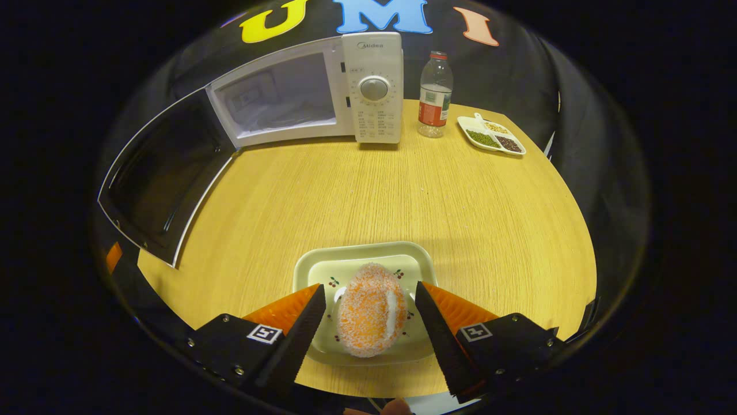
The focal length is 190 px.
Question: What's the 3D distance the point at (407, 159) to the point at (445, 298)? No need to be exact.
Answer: 25 centimetres

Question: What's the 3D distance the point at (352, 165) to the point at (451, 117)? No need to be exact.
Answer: 34 centimetres

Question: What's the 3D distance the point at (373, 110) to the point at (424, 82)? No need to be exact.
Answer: 13 centimetres

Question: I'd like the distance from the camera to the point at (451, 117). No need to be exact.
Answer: 40 centimetres

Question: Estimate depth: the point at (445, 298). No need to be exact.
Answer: 11 centimetres

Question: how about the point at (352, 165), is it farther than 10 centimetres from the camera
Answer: Yes

